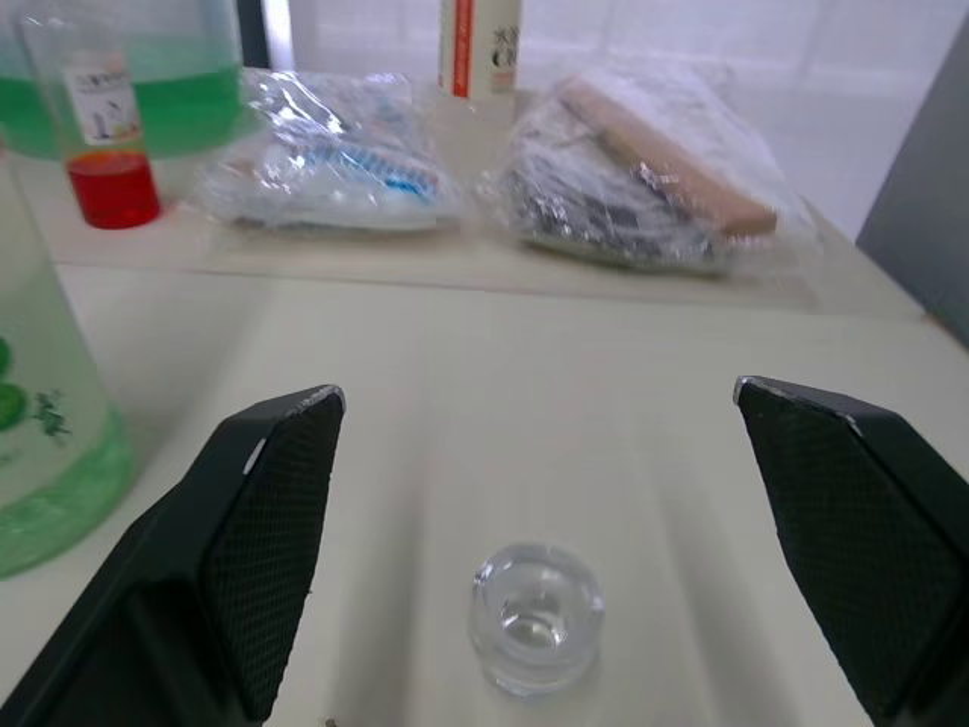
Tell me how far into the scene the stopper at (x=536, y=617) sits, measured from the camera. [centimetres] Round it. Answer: Close to 15cm.
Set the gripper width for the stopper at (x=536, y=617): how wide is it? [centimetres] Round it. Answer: The stopper at (x=536, y=617): about 3cm.
